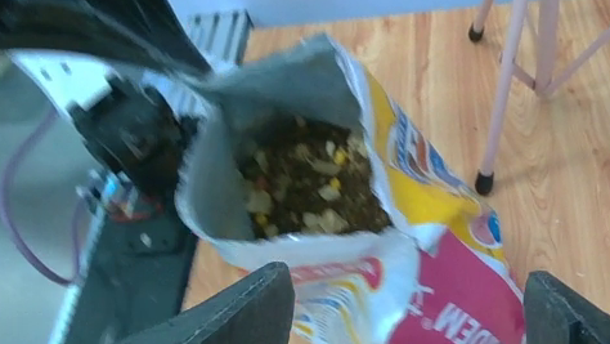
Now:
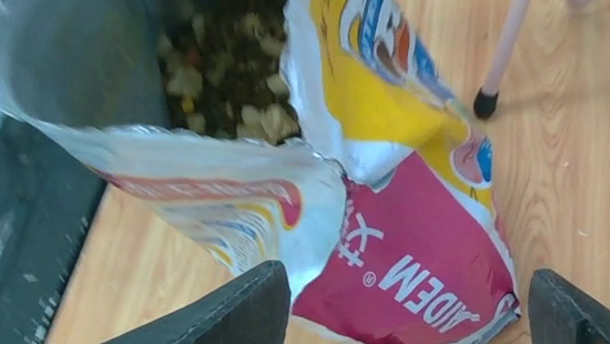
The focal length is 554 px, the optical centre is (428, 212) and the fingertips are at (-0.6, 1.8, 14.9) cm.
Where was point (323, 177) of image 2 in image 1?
[404, 250]
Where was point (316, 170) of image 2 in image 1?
[399, 246]
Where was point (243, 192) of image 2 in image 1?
[339, 271]
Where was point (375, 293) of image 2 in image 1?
[432, 333]
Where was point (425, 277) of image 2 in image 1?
[465, 318]
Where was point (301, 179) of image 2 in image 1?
[385, 254]
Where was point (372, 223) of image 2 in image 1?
[424, 282]
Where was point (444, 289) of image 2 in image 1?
[480, 327]
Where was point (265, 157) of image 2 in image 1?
[367, 242]
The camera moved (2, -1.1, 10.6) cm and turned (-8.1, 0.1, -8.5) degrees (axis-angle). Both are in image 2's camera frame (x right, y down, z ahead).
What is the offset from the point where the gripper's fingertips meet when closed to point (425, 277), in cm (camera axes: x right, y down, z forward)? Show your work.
In image 1: (465, 318)
Lens distortion: small
Without the rotation = (465, 318) rotated by (8.1, -0.1, 8.5) degrees = (453, 243)
Shift in y = 243 - 277 = -34 px
Pixels from centre = 243 - 212 = 31 px
Depth = (focal length × move down - pixels from centre × move ahead) / shift = (554 × (-1.1) - 31 × 10.6) / (-34) = (-609.4 - 328.6) / (-34) = -938 / (-34) = 27.6 cm
Right of the camera = (x - centre x) × depth / focal length = (425 - 428) × 27.6 / 554 = -0.1 cm
Down from the camera = (y - centre y) × depth / focal length = (277 - 212) × 27.6 / 554 = 3.2 cm
Offset = (right, down, depth) - fingertips = (-0.1, 3.2, 27.6) - (-0.6, 1.8, 14.9) = (0.5, 1.4, 12.7) cm
Between the fingers? no
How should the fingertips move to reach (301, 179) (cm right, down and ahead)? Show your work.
In image 1: (385, 254)
Lens distortion: small
Without the rotation = (385, 254) rotated by (8.1, -0.1, 8.5) degrees = (384, 169)
Shift in x = 384 - 301 = 83 px
Pixels from centre = 384 - 428 = -44 px
Depth = (focal length × move right - pixels from centre × move ahead) / shift = (554 × 2 - (-44) × 10.6) / 83 = (1108 - (-466.4)) / 83 = 1574.4 / 83 = 19.0 cm
Right of the camera = (x - centre x) × depth / focal length = (301 - 428) × 19.0 / 554 = -4.4 cm
Down from the camera = (y - centre y) × depth / focal length = (179 - 212) × 19.0 / 554 = -1.1 cm
Offset = (right, down, depth) - fingertips = (-4.4, -1.1, 19.0) - (-0.6, 1.8, 14.9) = (-3.8, -2.9, 4.1) cm
Between the fingers? no
